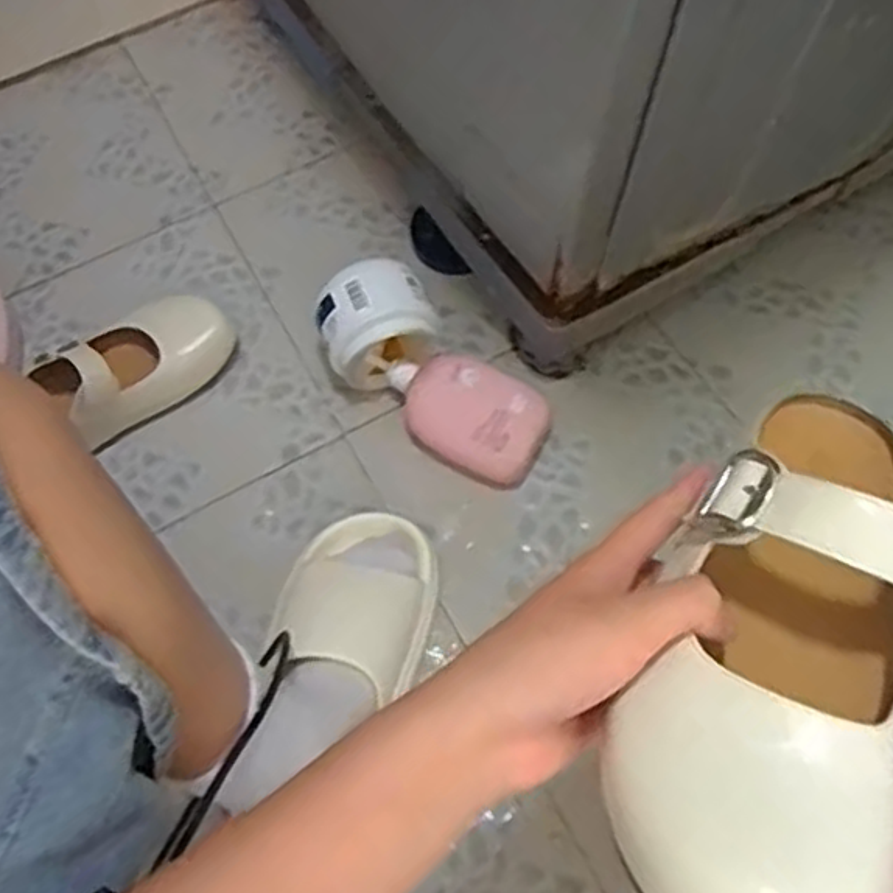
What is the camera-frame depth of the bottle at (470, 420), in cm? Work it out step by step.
Opposite edges: (369, 358), (543, 445)
Real span across the view ≈ 16.9 cm
Span in the image = sqrt((543 - 369)^2 + (445 - 358)^2) = 195 px
Focal length ≈ 900 px
Distance = focal length * real span / span in the image = 900 * 16.9 / 195 = 78.0 cm
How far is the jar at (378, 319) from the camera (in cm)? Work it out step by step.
Opposite edges: (327, 364), (418, 277)
Real span across the view ≈ 11.1 cm
Span in the image = sqrt((418 - 327)^2 + (364 - 277)^2) = 126 px
Distance = focal length * real span / span in the image = 900 * 11.1 / 126 = 79.3 cm
